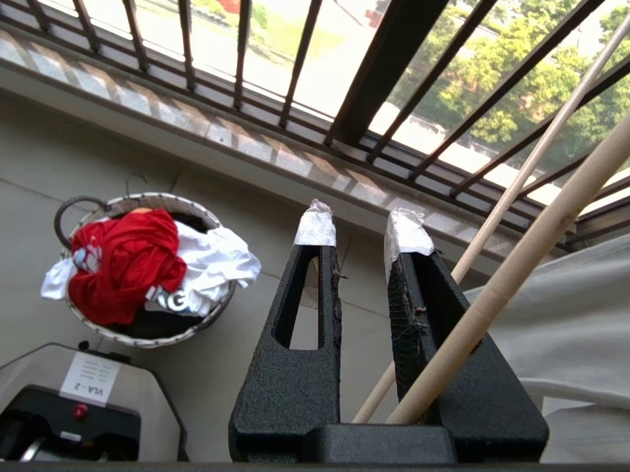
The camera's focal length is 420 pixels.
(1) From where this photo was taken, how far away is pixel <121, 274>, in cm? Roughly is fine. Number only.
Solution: 89
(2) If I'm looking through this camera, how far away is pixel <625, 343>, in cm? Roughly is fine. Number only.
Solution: 41
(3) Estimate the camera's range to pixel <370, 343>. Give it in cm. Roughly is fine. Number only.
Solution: 134
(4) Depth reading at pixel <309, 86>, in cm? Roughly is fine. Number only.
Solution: 105
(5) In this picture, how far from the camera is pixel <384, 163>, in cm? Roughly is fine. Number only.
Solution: 113
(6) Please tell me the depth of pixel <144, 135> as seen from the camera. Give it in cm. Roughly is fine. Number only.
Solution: 122
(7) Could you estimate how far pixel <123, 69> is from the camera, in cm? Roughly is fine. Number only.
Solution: 109
